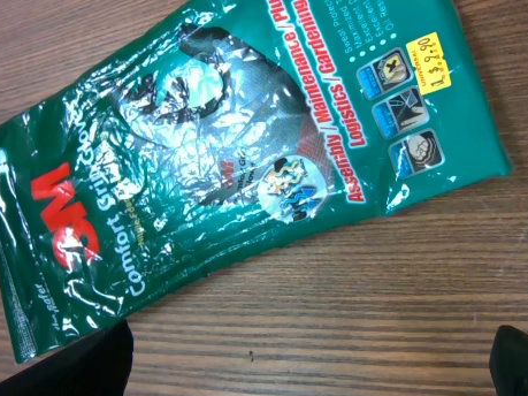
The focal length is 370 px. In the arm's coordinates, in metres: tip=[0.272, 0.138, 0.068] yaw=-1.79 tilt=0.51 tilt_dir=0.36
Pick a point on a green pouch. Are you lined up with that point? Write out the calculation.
Green pouch: at (285, 116)
Going straight down, the gripper lands at: (362, 283)
Error right in the picture ≈ -0.031 m
Error up in the picture ≈ 0.074 m
Picture right, in the arm's axes = (cos(yaw), sin(yaw)) = (cos(-1.79), sin(-1.79)) = (-0.217, -0.976)
Picture up, in the arm's axes = (-sin(yaw), cos(yaw)) = (0.976, -0.217)
Move = error right × picture right + error up × picture up = -0.031 × (-0.217, -0.976) + 0.074 × (0.976, -0.217) = (0.079, 0.014) m
Goal = tip + move = (0.272, 0.138) + (0.079, 0.014) = (0.351, 0.152) m
Length of the move = √(0.079² + 0.014²) = 0.080 m
Lined up (within 0.02 m)? 0.080 ≥ 0.02, so no
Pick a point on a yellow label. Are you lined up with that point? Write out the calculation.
Yellow label: at (423, 50)
Going straight down, the gripper lands at: (362, 283)
Error right in the picture ≈ 0.027 m
Error up in the picture ≈ 0.095 m
Picture right, in the arm's axes = (cos(yaw), sin(yaw)) = (cos(-1.79), sin(-1.79)) = (-0.217, -0.976)
Picture up, in the arm's axes = (-sin(yaw), cos(yaw)) = (0.976, -0.217)
Move = error right × picture right + error up × picture up = 0.027 × (-0.217, -0.976) + 0.095 × (0.976, -0.217) = (0.087, -0.047) m
Goal = tip + move = (0.272, 0.138) + (0.087, -0.047) = (0.359, 0.091) m
Length of the move = √(0.087² + (-0.047)²) = 0.099 m
Lined up (within 0.02 m)? 0.099 ≥ 0.02, so no
